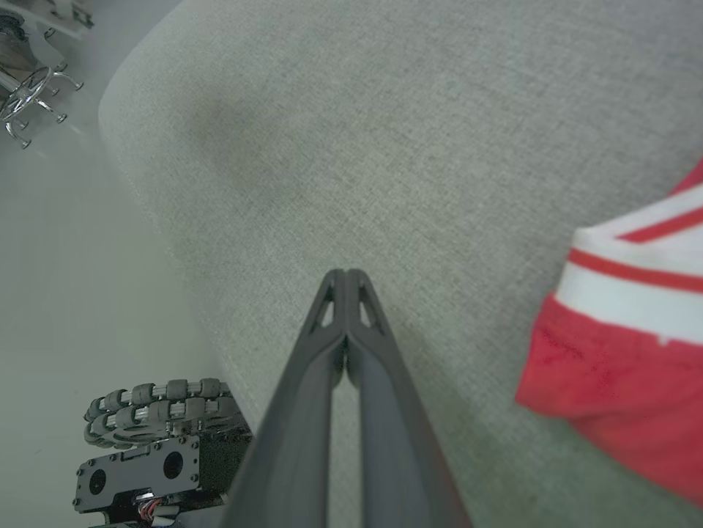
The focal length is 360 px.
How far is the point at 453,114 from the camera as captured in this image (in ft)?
0.47

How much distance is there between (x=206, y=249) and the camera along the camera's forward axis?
6.90 inches

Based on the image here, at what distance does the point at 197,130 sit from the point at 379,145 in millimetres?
120

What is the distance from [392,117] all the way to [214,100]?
0.393 ft

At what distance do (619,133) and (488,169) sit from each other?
0.04 metres

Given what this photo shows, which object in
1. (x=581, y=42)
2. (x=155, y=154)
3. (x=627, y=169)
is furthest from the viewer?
(x=155, y=154)

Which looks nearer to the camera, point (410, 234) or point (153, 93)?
point (410, 234)

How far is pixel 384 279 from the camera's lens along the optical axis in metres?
0.13

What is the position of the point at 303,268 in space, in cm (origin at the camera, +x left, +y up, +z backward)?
(2.0, -0.1, -14.8)

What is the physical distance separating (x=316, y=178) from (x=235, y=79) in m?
0.10

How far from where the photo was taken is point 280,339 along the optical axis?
0.14m

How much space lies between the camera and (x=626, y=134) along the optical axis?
0.385 feet

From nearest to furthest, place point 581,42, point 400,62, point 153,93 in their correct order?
point 581,42, point 400,62, point 153,93

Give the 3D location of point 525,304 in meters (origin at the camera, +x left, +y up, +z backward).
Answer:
(-0.052, -0.012, -0.108)

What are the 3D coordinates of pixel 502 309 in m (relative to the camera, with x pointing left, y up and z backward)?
(-0.046, -0.014, -0.111)

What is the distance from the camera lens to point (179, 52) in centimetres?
24.8

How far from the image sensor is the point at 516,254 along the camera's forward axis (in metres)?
0.12

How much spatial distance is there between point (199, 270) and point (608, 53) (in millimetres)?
194

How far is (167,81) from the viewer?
241 millimetres

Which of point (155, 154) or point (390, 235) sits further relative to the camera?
point (155, 154)

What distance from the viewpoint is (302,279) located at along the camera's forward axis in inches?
5.78

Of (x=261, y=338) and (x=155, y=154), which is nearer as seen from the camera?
(x=261, y=338)

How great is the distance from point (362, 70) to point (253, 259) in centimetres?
10.6
